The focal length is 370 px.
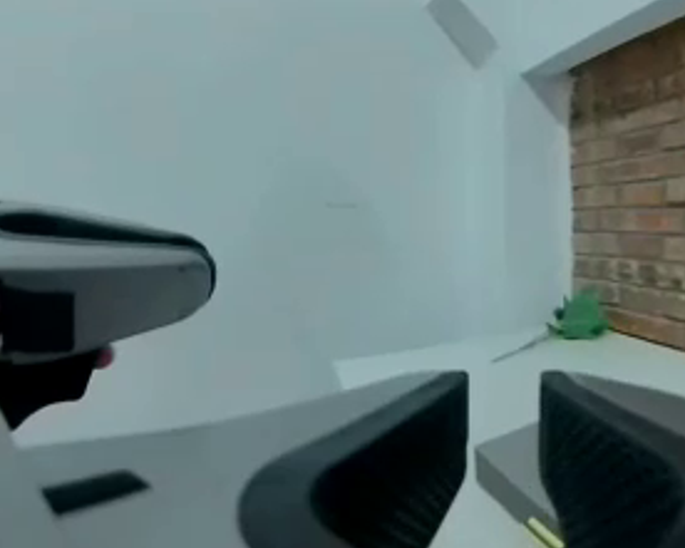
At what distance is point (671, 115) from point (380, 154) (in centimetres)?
68.8

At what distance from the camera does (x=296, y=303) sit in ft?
3.063

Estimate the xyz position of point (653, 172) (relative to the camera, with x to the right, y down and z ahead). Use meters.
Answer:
(0.615, -0.187, 0.552)

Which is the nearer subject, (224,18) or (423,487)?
(423,487)

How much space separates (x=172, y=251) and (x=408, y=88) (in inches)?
36.14

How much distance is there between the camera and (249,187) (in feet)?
2.910

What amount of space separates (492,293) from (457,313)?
4.97 inches

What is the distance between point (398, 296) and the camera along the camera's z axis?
3.157 feet

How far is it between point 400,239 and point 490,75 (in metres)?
0.498

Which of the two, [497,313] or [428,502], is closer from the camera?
[428,502]

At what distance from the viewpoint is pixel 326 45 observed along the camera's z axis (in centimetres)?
86.0

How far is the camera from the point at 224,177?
0.878m

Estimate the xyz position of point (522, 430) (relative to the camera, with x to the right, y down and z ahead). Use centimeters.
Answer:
(17.8, 17.8, 37.1)

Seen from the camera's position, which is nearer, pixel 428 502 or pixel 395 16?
pixel 428 502

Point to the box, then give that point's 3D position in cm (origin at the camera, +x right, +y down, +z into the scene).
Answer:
(510, 474), at (13.7, 19.3, 31.4)

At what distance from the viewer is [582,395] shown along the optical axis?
8.3 cm

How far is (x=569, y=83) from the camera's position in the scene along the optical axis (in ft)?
2.547

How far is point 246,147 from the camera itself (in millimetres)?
875
